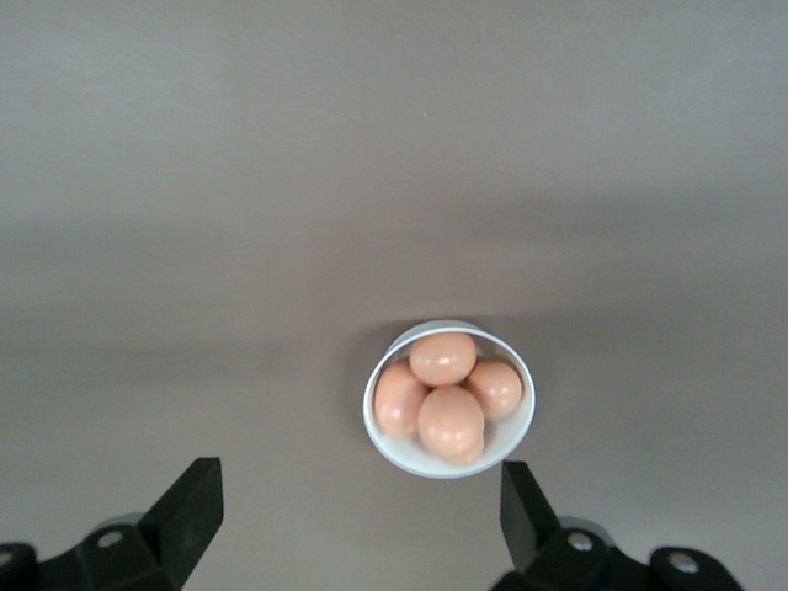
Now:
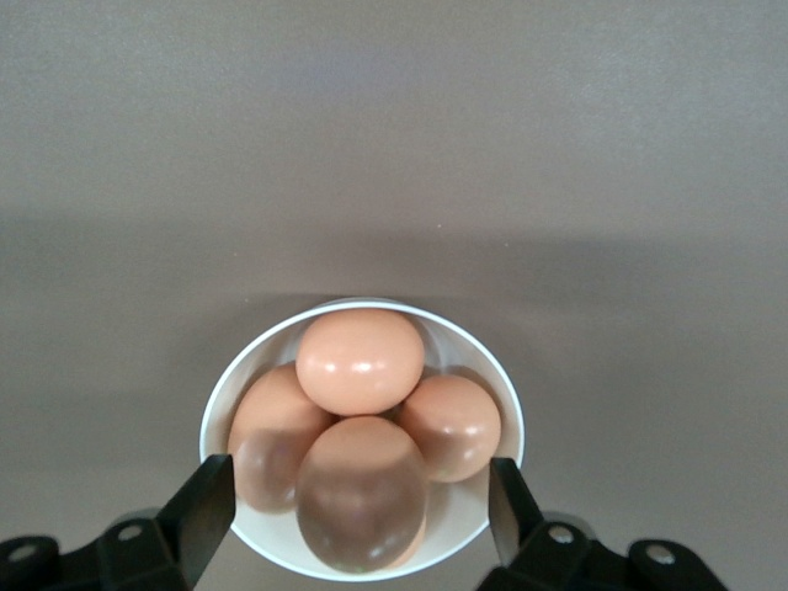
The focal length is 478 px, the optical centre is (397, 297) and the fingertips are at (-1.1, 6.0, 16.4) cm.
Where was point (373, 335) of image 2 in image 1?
[449, 345]
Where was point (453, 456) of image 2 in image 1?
[496, 404]
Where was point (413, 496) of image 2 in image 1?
[476, 423]
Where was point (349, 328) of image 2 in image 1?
[436, 342]
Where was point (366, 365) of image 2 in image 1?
[446, 360]
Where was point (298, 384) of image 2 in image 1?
[411, 371]
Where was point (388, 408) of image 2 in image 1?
[459, 380]
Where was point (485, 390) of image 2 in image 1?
[512, 368]
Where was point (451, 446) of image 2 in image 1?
[494, 399]
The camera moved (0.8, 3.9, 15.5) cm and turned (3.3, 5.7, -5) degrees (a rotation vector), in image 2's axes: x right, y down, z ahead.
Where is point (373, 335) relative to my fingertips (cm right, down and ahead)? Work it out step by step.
Same point in image 1: (449, 345)
Lens distortion: small
Without the rotation = (449, 345) rotated by (-3.3, -5.7, 5) degrees = (396, 375)
Shift in y = 375 − 335 = 40 px
Pixels from centre = 375 − 297 = 78 px
Depth = (focal length × move down − pixels from centre × move ahead) ÷ shift = (478 × 3.9 − 78 × 15.5) ÷ 40 = (1864.2 − 1209) ÷ 40 = 655.2 ÷ 40 = 16.4 cm
Right of the camera = (x − centre x) × depth ÷ focal length = (373 − 397) × 16.4 ÷ 478 = -0.8 cm
Down from the camera = (y − centre y) × depth ÷ focal length = (335 − 297) × 16.4 ÷ 478 = 1.3 cm
Offset = (right, down, depth) − fingertips = (-0.8, 1.3, 16.4) − (-1.1, 6.0, 16.4) = (0.3, -4.7, 0.0) cm
Between the fingers? no
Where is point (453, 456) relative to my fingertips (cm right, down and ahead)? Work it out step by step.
Same point in image 1: (496, 404)
Lens distortion: small
Without the rotation = (496, 404) rotated by (-3.3, -5.7, 5) degrees = (438, 438)
Shift in y = 438 − 456 = -18 px
Pixels from centre = 438 − 297 = 141 px
Depth = (focal length × move down − pixels from centre × move ahead) ÷ shift = (478 × 3.9 − 141 × 15.5) ÷ (-18) = (1864.2 − 2185.5) ÷ (-18) = -321.3 ÷ (-18) = 17.9 cm
Right of the camera = (x − centre x) × depth ÷ focal length = (453 − 397) × 17.9 ÷ 478 = 2.1 cm
Down from the camera = (y − centre y) × depth ÷ focal length = (456 − 297) × 17.9 ÷ 478 = 6.0 cm
Offset = (right, down, depth) − fingertips = (2.1, 6.0, 17.9) − (-1.1, 6.0, 16.4) = (3.2, 0.0, 1.5) cm
Between the fingers? no
